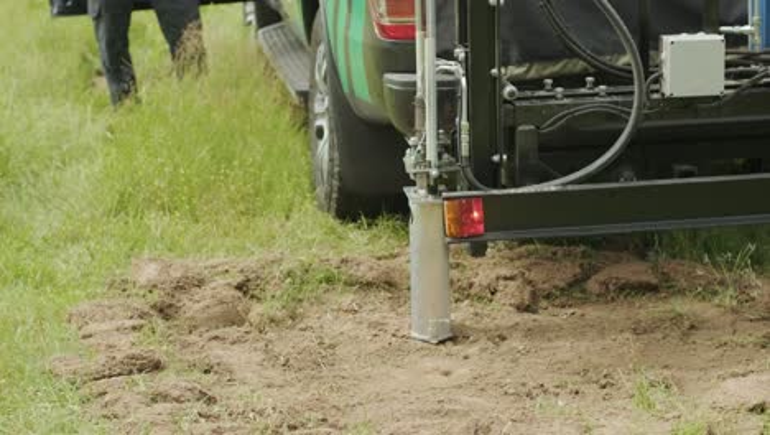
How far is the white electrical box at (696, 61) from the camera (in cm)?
702.5
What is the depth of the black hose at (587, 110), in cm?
723.9
